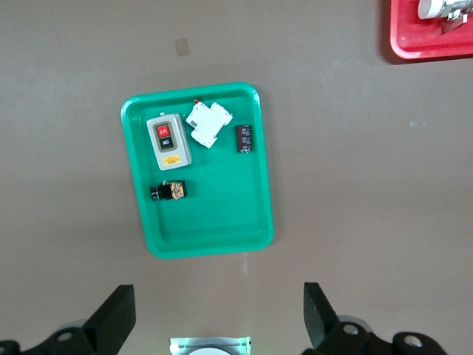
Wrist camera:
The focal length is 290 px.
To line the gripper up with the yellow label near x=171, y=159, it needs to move 114 mm left.
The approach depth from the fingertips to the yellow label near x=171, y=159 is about 373 mm.
